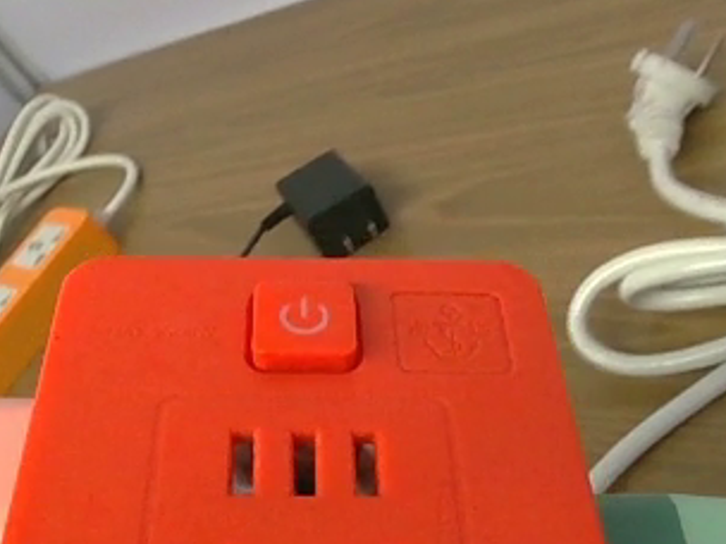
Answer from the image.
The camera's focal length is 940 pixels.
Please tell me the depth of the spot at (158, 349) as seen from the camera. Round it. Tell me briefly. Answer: About 0.10 m from the camera.
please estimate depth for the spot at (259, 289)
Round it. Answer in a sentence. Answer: It's about 0.10 m away.
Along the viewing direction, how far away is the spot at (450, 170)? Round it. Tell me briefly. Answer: 0.45 m or so.
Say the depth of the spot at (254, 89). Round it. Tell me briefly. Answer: 0.62 m from the camera.
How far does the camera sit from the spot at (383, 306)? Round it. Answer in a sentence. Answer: It's about 0.11 m away.
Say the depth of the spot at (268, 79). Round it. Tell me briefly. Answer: About 0.62 m from the camera.
